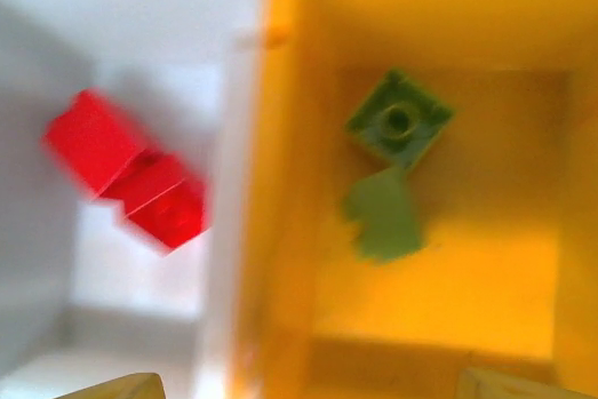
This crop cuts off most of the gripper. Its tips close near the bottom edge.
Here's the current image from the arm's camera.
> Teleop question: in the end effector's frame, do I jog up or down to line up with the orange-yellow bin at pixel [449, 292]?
In the gripper frame, pointing straight at the orange-yellow bin at pixel [449, 292] requires the gripper to move down.
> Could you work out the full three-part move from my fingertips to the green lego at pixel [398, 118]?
1.4 inches right, 1.4 inches up and 4.2 inches forward in the gripper frame.
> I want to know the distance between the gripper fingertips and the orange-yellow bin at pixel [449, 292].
Around 4.4 inches to the orange-yellow bin at pixel [449, 292].
